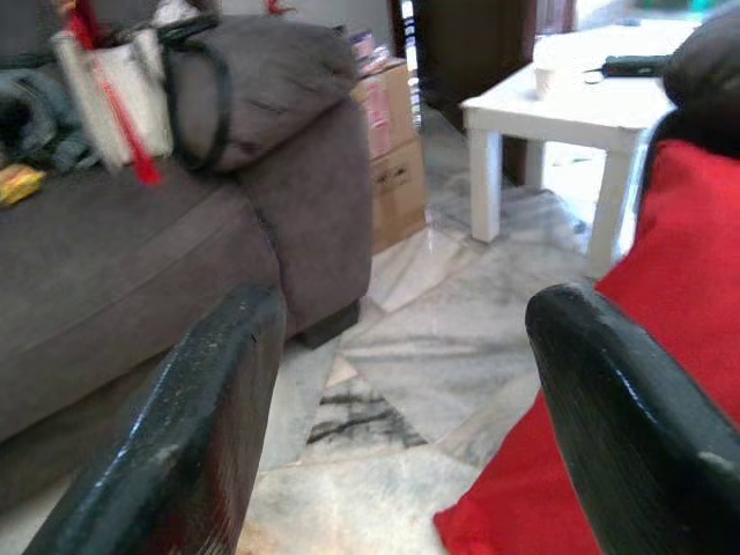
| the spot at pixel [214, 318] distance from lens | 7.8 centimetres |
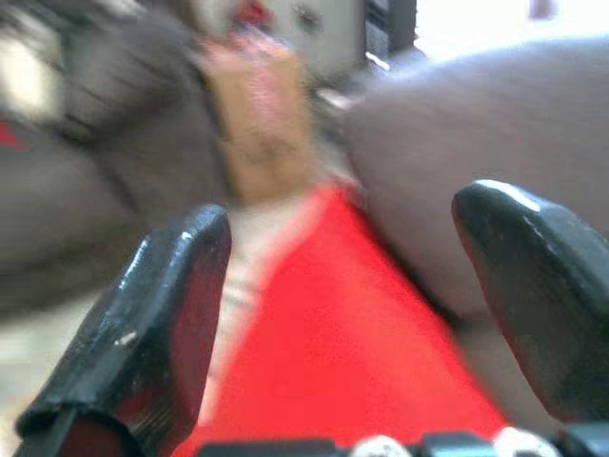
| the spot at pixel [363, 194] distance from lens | 35.0 centimetres |
